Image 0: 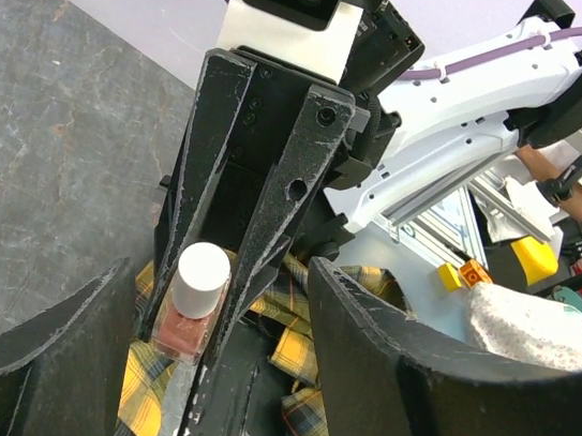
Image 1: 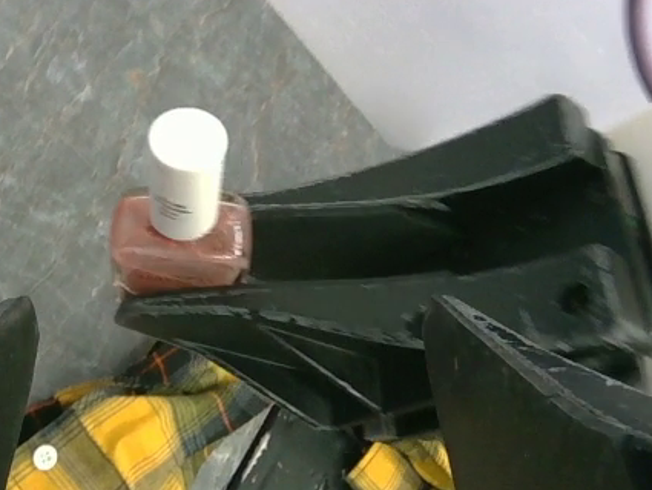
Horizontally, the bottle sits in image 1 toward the left.
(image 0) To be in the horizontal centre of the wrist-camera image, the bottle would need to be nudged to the right.
